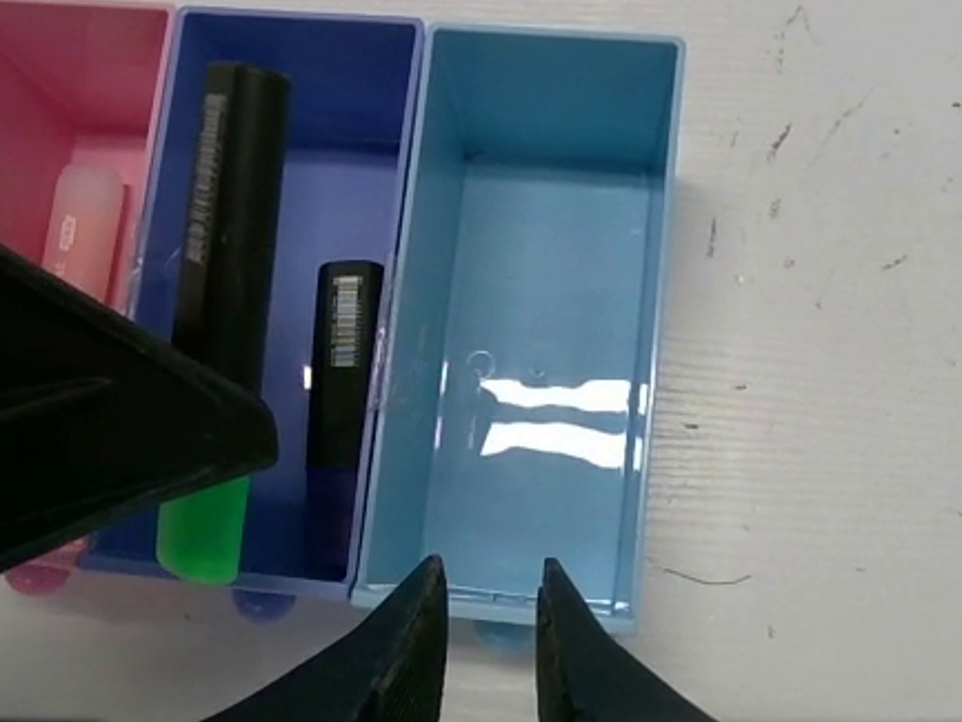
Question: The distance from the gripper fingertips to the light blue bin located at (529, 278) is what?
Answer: ~18.0 cm

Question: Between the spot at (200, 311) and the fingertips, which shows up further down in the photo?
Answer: the fingertips

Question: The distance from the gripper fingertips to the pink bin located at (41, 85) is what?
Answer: ~26.6 cm

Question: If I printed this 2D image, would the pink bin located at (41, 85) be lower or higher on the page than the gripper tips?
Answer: higher

